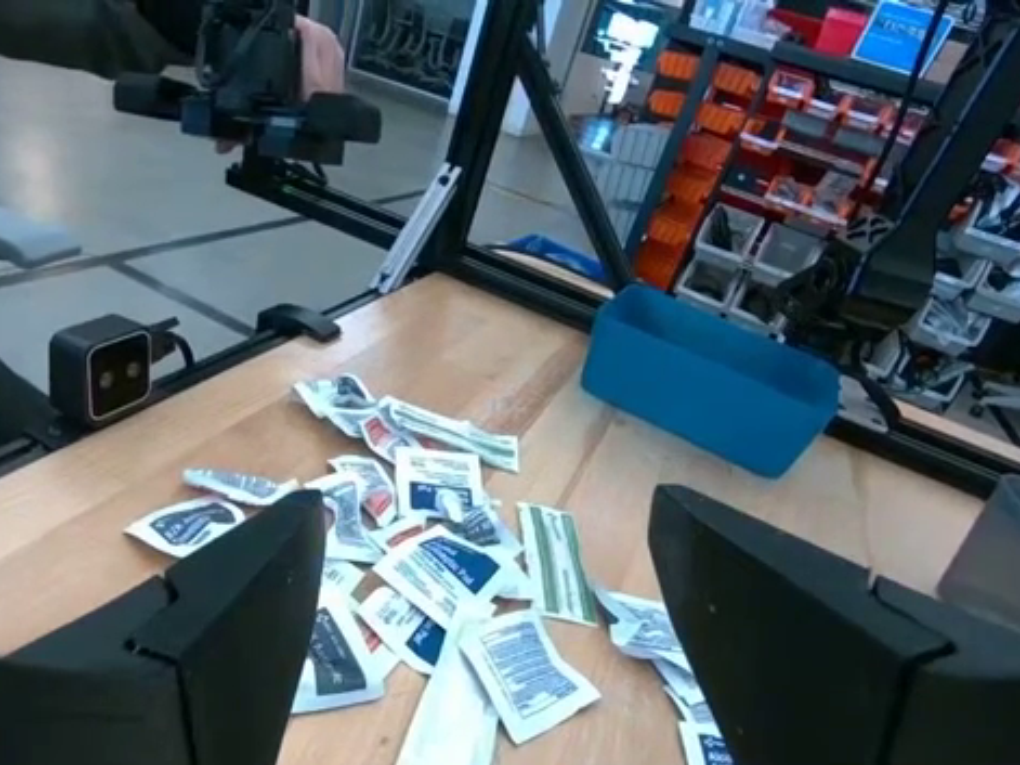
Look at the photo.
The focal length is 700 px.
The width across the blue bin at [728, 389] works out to 177 mm.
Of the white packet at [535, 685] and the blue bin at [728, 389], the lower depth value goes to the white packet.
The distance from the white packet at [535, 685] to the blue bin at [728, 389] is 307 mm.
